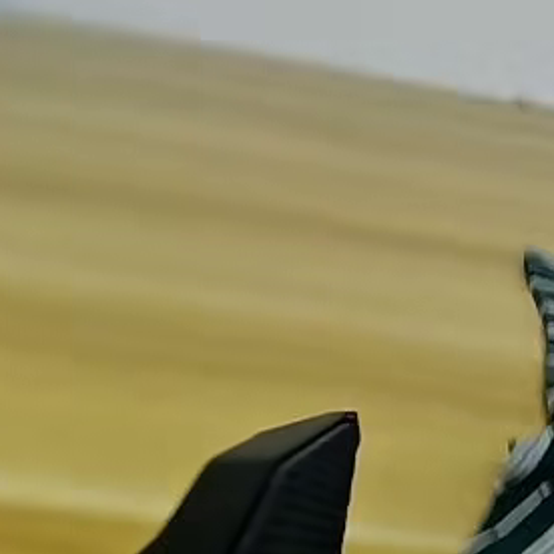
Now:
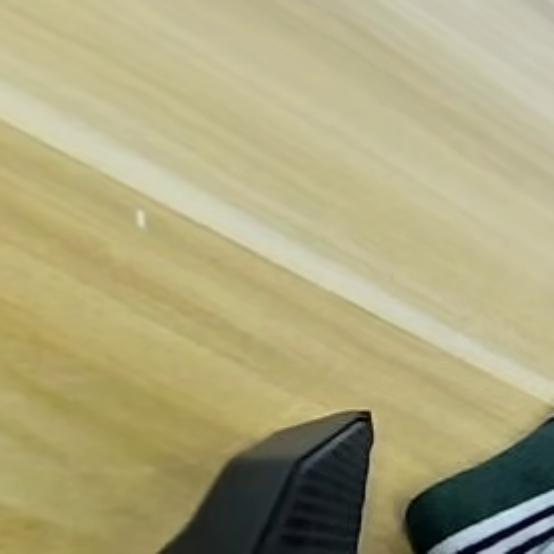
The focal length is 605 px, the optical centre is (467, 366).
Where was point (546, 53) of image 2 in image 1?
[439, 283]
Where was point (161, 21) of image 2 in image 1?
[187, 406]
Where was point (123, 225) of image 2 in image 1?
hidden
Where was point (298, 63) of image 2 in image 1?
[268, 391]
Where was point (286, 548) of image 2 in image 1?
on the gripper
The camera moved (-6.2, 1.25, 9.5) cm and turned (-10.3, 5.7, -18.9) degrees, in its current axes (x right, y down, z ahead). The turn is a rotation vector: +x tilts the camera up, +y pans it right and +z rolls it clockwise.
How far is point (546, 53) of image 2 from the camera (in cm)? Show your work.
In image 1: (439, 283)
Lens distortion: small
Without the rotation = (439, 283) rotated by (10.3, -5.7, 18.9) degrees = (425, 154)
Shift in x = 425 - 546 = -121 px
Pixels from centre = 425 - 467 = -42 px
Depth = (focal length × move right - pixels from centre × move ahead) / shift = (605 × (-6.2) - (-42) × 9.5) / (-121) = (-3751 - (-399)) / (-121) = -3352 / (-121) = 27.7 cm
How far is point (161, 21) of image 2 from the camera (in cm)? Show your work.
In image 1: (187, 406)
Lens distortion: small
Without the rotation = (187, 406) rotated by (10.3, -5.7, 18.9) degrees = (126, 188)
Shift in y = 188 - 21 = 167 px
Pixels from centre = 188 - 366 = -178 px
Depth = (focal length × move down - pixels from centre × move ahead) / shift = (605 × 1.25 - (-178) × 9.5) / 167 = (756.25 - (-1691)) / 167 = 2447.25 / 167 = 14.7 cm
